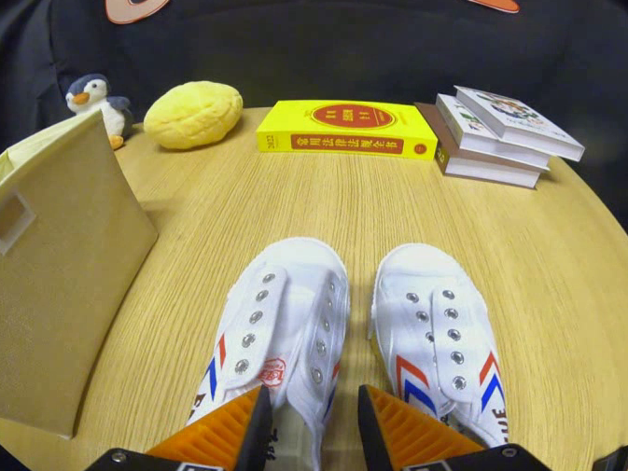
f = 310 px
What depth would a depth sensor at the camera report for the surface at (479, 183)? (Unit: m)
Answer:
0.388m
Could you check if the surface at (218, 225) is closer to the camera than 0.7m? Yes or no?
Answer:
yes
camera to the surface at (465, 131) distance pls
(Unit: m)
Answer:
0.363m
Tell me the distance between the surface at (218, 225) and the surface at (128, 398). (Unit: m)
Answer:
0.224m
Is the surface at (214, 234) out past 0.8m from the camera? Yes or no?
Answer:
no
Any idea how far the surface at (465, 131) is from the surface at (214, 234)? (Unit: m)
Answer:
0.357m
